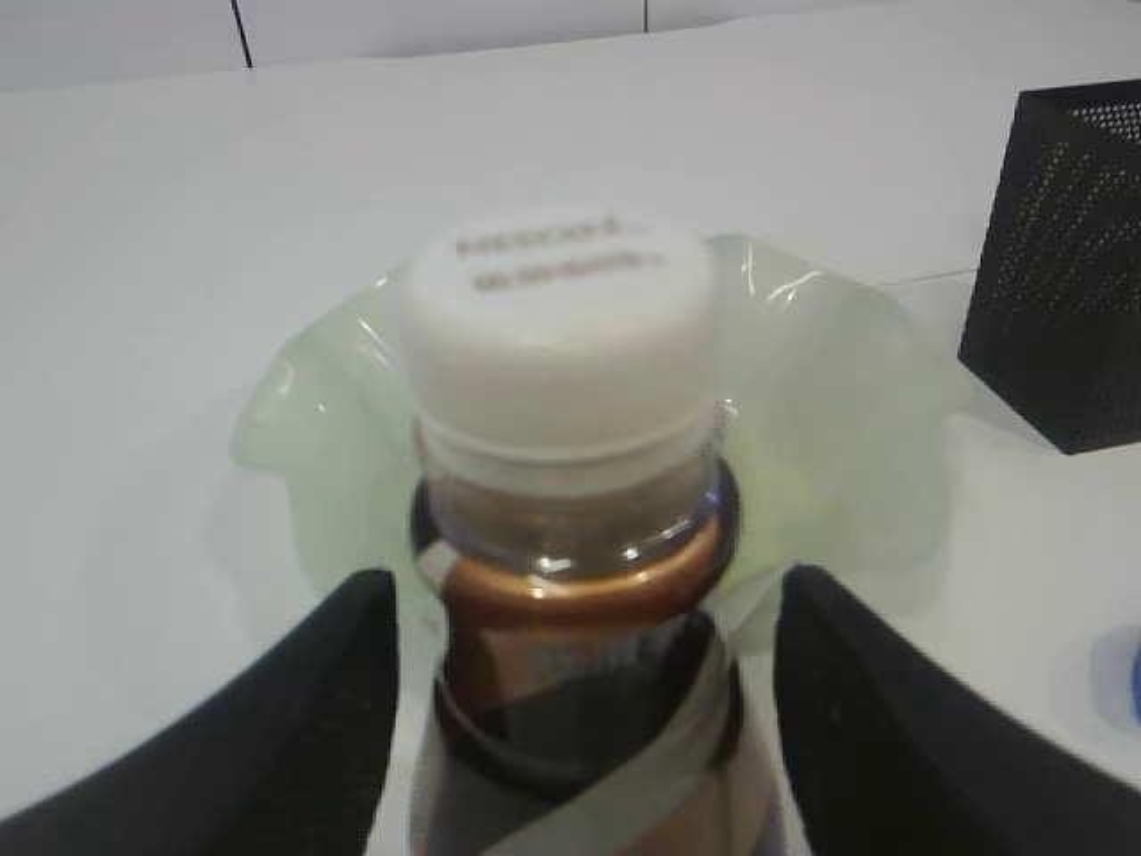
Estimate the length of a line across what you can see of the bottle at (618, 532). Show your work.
Physical size ≈ 3.4 cm
Endpoints: (414, 538), (735, 530)
Apparent size = √((735 − 414)² + (538 − 530)²) = 321 px
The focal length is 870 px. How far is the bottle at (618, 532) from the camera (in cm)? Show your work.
Distance from the camera = focal length × physical size / apparent size = 870 × 3.4 / 321 = 9.2 cm
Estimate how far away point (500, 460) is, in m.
0.080
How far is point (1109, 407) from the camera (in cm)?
30.4
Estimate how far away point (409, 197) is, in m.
0.560
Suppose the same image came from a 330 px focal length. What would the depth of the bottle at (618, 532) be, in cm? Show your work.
Distance from the camera = focal length × physical size / apparent size = 330 × 3.4 / 321 = 3.5 cm
